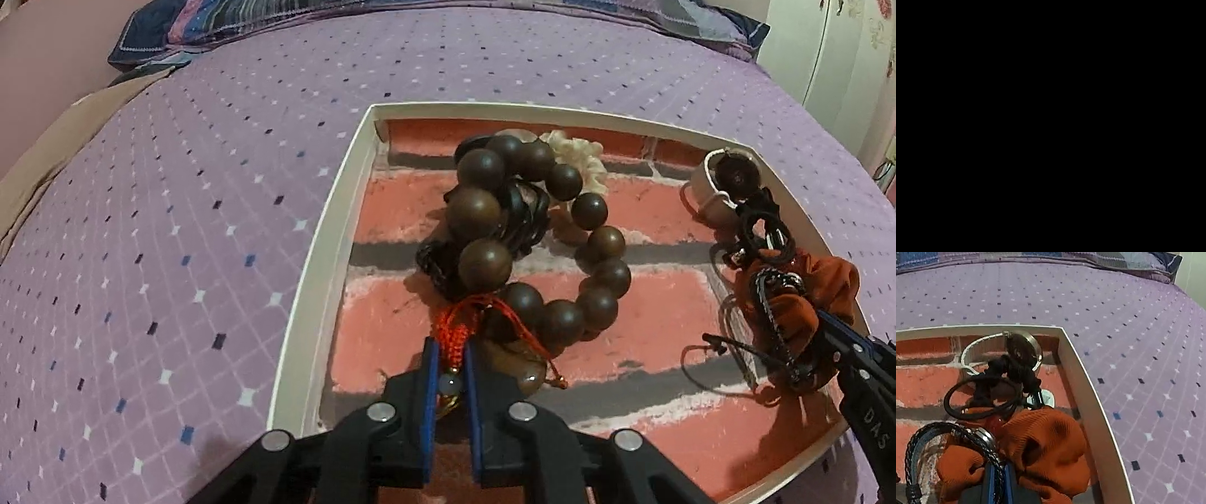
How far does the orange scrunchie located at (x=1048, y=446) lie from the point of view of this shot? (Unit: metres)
approximately 0.111m

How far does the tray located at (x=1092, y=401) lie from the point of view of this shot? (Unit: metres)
approximately 0.171m

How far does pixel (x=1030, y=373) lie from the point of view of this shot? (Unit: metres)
approximately 0.179m

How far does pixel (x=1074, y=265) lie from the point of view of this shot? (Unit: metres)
approximately 0.864m

